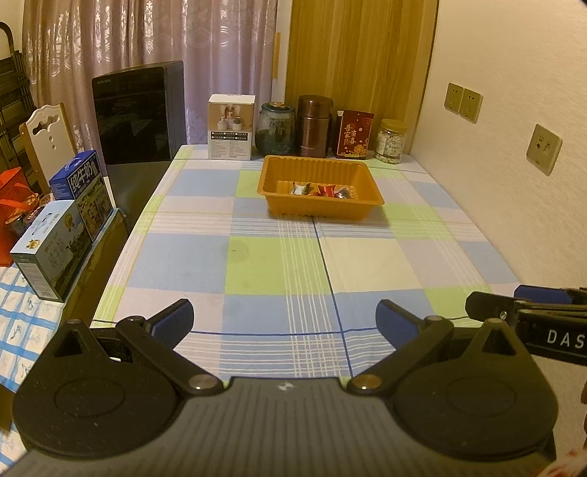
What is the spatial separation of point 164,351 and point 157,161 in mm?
1100

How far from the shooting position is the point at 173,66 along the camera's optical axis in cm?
84.6

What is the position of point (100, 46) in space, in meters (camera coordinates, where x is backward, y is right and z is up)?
(-1.130, -1.209, 1.212)

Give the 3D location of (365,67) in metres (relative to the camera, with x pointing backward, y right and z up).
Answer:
(-0.790, 0.246, 0.569)

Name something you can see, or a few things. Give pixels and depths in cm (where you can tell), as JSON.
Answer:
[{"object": "bench", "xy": [277, 266], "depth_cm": 50.0}, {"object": "orange tray", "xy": [371, 187], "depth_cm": 64.8}, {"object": "wrapped snacks", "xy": [322, 190]}]

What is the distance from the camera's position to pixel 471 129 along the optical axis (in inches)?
25.73

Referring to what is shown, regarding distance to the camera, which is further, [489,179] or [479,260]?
[489,179]

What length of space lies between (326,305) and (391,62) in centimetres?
83.5

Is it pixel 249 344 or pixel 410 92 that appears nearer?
pixel 249 344

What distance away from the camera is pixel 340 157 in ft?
2.949

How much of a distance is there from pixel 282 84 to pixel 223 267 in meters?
0.689

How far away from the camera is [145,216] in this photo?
0.565 meters

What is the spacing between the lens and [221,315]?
40.1cm

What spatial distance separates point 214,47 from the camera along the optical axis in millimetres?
1351

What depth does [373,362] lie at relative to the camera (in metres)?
0.360

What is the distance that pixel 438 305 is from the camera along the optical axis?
1.475 ft

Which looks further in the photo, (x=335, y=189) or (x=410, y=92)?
(x=410, y=92)

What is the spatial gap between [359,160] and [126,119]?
2.865 feet
